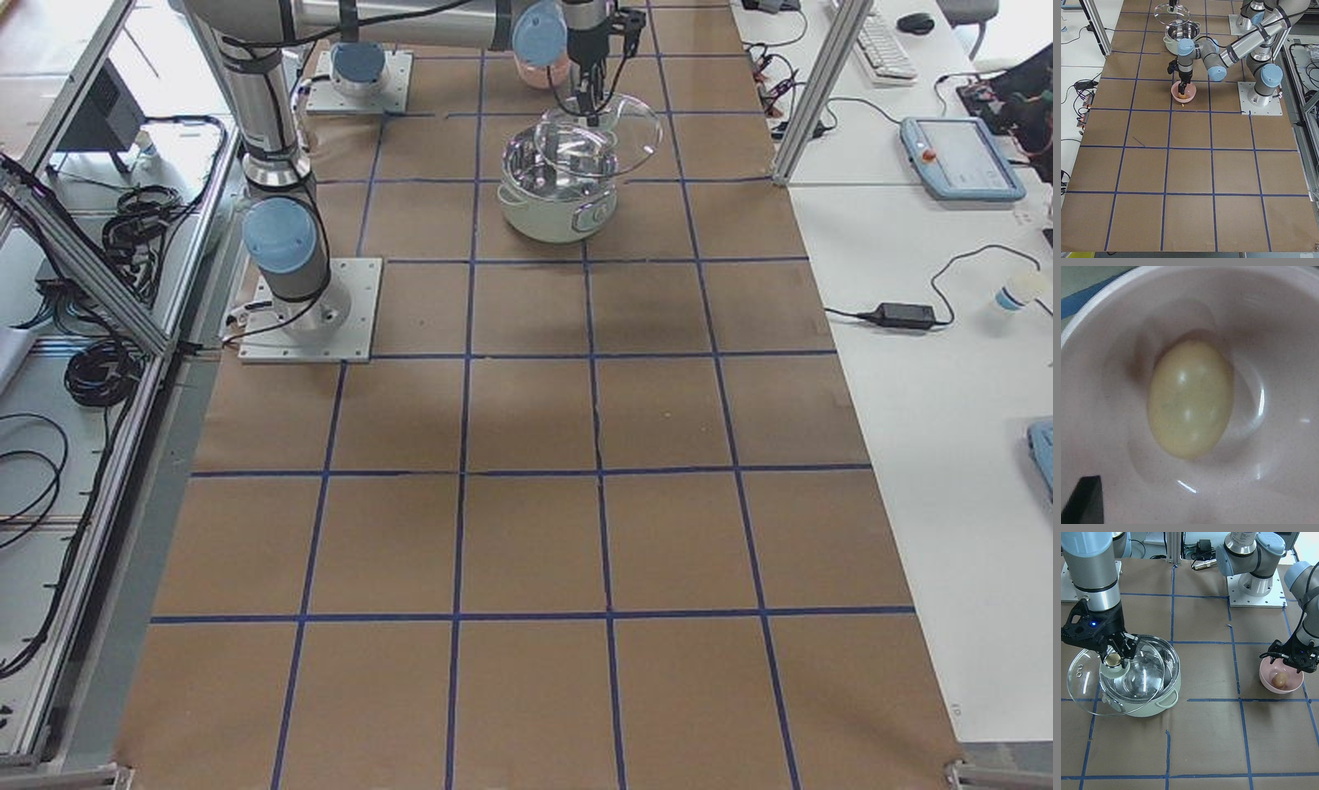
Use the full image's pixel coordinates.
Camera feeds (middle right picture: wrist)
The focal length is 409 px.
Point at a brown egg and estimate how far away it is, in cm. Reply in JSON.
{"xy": [1189, 399], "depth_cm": 19.2}
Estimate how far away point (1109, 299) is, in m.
0.155
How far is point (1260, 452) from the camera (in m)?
0.224
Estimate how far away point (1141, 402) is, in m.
0.215
